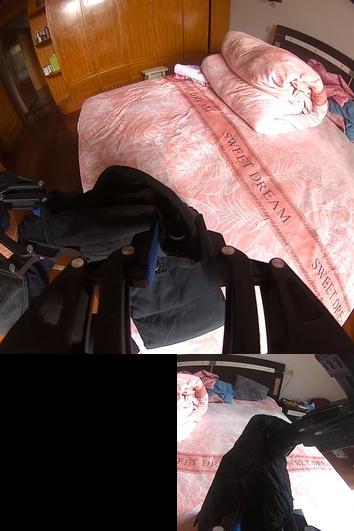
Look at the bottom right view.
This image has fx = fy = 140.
> What's the camera depth reading for the point at (302, 524)? Give it in millimeters. No need to be exact.
79 mm
> Hey, which is nearer the camera, the point at (201, 447) or the point at (344, 504)?
the point at (344, 504)
> Can you tell me whether the point at (328, 443) or the point at (334, 400) is closer to the camera?
the point at (328, 443)
> What's the z-distance of the point at (247, 388) from the camera? Give it in millimeters. No need to be exact.
1623 mm
